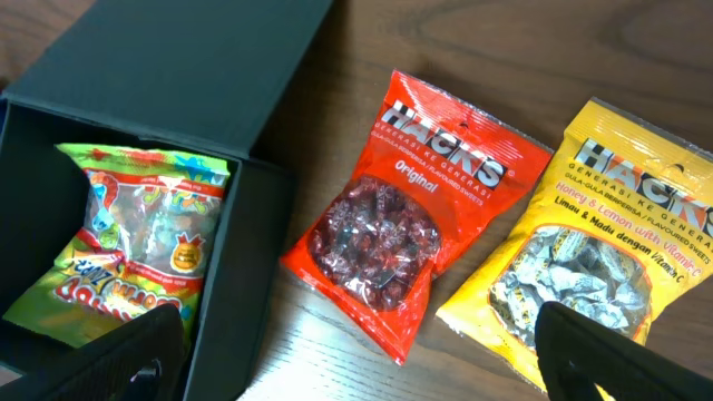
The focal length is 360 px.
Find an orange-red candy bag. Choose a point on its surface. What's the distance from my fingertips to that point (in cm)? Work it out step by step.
Where the fingertips would meet: at (352, 331), depth ≈ 9.5 cm
Orange-red candy bag: at (449, 166), depth ≈ 23.1 cm
Forward = object depth − fingertip depth = 23.1 − 9.5 = 13.6 cm
Right of the fingertips ≈ 6.2 cm
Down from the fingertips ≈ -5.5 cm
Total distance = √(forward² + right² + down²) = √(13.6² + 6.2² + (-5.5)²) = 15.9 cm
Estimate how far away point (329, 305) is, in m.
0.275
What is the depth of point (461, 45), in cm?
25.9
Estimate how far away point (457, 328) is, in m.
0.238
